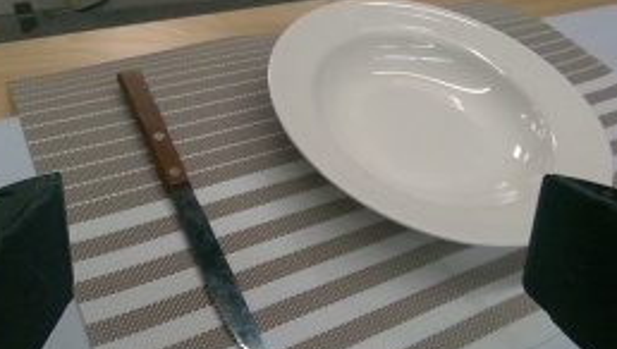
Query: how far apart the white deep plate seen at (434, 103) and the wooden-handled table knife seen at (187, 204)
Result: 7.5 in
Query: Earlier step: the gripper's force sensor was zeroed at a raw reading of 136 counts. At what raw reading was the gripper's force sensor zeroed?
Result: It was zeroed at a raw reading of 136 counts.
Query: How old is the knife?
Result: The photo can't show how old the knife is.
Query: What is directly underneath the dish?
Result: It is resting on a placemat with brownish-grey and white stripes.
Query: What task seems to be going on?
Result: It looks like a place setting is being laid out or cleared away.
